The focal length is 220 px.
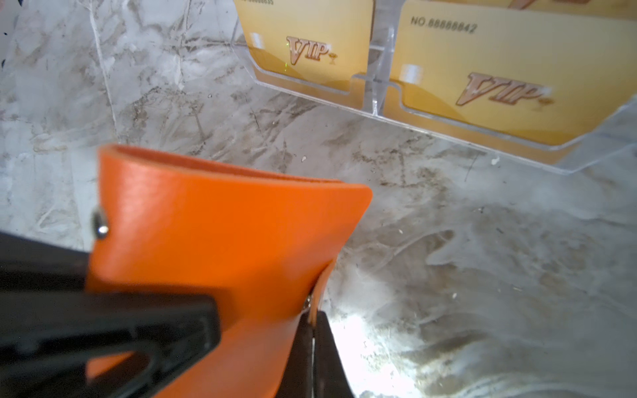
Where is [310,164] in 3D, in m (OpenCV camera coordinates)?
(-0.003, -0.021, 0.153)

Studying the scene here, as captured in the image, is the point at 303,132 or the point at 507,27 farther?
the point at 303,132

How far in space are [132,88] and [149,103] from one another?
0.033 m

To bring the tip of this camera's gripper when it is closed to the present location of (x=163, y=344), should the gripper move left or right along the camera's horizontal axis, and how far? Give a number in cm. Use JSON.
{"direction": "left", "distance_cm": 3.4}

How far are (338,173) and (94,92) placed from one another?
0.294 meters

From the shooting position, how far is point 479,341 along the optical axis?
11.4 centimetres

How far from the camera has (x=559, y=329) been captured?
10.4 centimetres

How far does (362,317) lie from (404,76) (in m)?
0.127

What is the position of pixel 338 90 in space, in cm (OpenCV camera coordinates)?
(1.4, -6.0, 13.4)

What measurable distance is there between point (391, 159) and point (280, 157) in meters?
0.076

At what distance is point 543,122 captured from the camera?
0.097 metres

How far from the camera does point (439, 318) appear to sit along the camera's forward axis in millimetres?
120

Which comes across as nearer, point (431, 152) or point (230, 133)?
point (431, 152)

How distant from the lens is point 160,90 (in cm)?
21.0

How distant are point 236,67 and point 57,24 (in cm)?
30.7

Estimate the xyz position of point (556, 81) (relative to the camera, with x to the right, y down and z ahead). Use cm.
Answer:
(9.3, -4.1, 8.5)

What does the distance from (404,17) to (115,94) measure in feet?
0.932

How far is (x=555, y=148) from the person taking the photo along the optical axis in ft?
0.332

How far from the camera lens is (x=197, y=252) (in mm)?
52

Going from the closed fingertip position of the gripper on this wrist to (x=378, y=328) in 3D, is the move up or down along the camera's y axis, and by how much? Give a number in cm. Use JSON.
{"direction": "down", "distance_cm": 2.1}

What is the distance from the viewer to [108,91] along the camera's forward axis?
237mm

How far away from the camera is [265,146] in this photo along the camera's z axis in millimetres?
166

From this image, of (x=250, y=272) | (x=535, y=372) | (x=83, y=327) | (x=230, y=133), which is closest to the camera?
(x=83, y=327)

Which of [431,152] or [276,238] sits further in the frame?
[431,152]

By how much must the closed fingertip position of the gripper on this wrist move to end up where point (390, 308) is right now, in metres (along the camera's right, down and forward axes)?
(0.045, 0.010, 0.034)

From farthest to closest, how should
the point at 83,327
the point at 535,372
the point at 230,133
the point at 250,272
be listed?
the point at 230,133 > the point at 535,372 > the point at 250,272 > the point at 83,327

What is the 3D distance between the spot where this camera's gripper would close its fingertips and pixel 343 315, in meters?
0.050
